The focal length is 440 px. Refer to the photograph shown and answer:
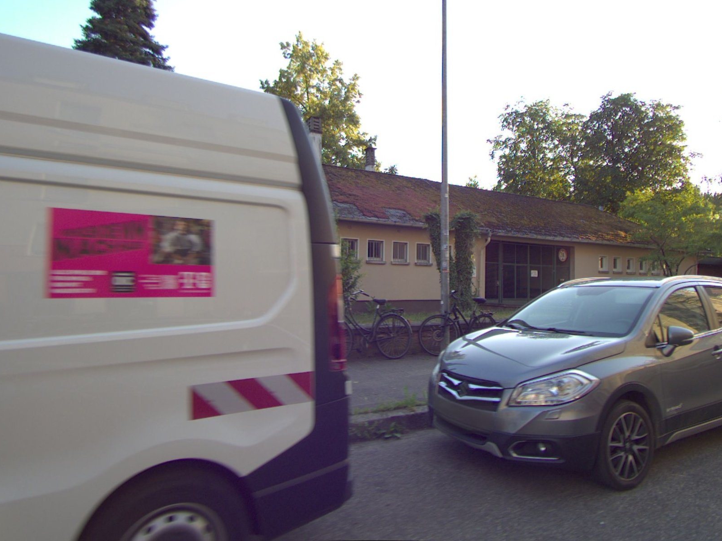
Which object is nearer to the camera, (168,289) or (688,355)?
(168,289)

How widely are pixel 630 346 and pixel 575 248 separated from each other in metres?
20.5

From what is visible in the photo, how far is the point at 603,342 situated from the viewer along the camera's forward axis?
10.6ft

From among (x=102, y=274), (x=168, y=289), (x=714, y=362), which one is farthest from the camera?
(x=714, y=362)

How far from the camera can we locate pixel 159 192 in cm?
193

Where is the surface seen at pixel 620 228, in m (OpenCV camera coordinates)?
(15.12, -2.37, 25.39)

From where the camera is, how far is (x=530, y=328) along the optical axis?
4101mm

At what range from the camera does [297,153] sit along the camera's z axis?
225cm

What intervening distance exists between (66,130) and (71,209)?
1.01 ft

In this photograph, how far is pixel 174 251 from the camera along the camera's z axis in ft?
6.38

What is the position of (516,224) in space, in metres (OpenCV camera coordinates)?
(7.12, -2.04, 20.11)

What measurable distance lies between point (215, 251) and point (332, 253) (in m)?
0.57

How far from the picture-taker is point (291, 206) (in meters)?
2.23

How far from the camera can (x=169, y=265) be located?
6.27 feet

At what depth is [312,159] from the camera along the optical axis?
224 centimetres

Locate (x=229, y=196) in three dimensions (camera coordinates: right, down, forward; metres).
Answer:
(-0.61, -0.33, 2.11)

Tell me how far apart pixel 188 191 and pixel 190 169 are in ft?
0.34

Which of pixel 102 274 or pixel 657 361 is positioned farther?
pixel 657 361

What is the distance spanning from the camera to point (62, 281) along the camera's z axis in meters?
1.74

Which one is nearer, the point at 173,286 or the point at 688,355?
the point at 173,286

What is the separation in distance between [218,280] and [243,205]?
36 cm

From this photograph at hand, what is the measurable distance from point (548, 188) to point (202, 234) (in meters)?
35.6

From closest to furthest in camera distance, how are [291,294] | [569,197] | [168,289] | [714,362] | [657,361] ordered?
[168,289]
[291,294]
[657,361]
[714,362]
[569,197]
